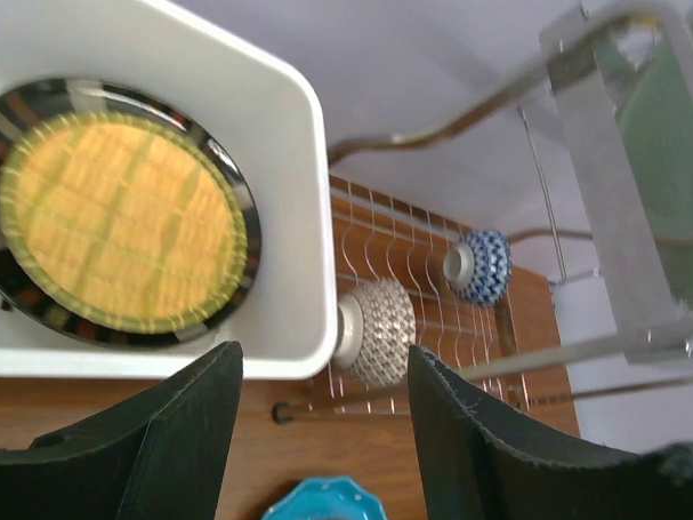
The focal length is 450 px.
Is the black-striped plate seen at (x=30, y=103) currently to the left of your hand?
Yep
Which horizontal direction in the frame leads the black-striped plate seen at (x=30, y=103) to the blue plate seen at (x=320, y=500)?
Right
Taking the blue plate seen at (x=320, y=500) as the reference, is the black-striped plate seen at (x=30, y=103) closer or farther from the camera's point of view?
Closer
The blue plate seen at (x=320, y=500) stays where it is. Does the black-striped plate seen at (x=30, y=103) need to move up or down in the image to get there?
Down
